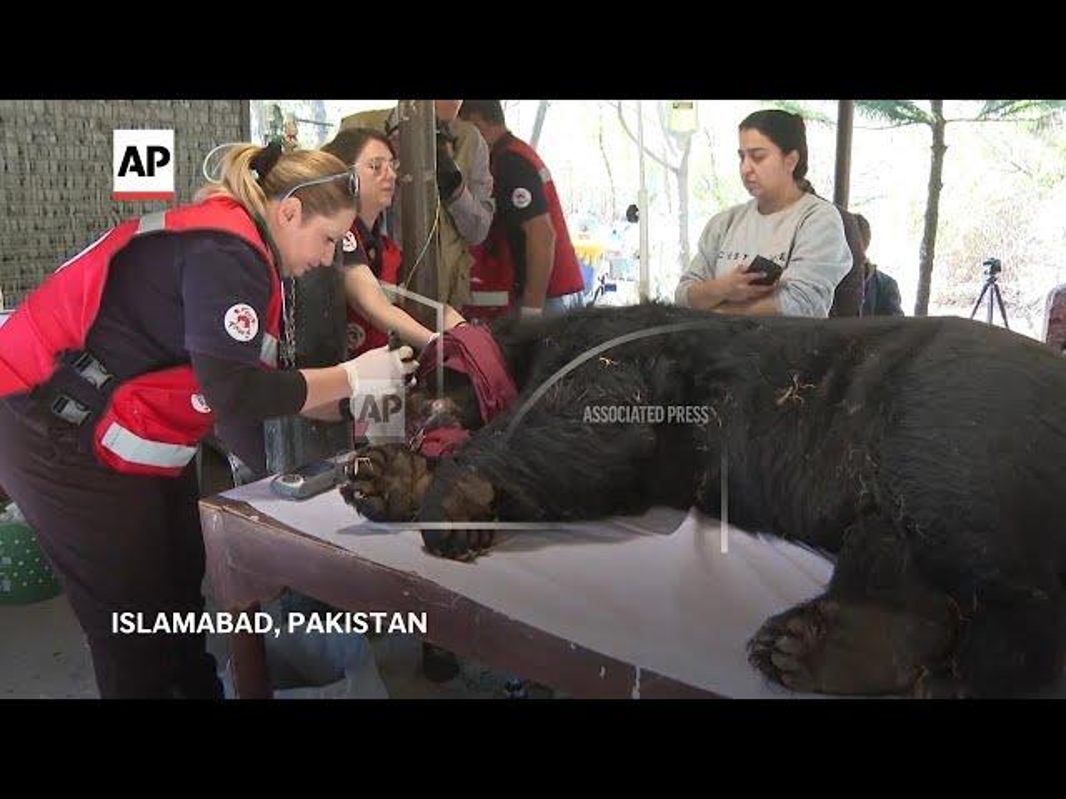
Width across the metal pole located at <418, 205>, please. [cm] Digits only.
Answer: 12
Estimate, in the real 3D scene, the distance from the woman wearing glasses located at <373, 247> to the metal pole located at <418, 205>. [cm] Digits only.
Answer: 19
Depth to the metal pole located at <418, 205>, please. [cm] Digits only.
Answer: 363
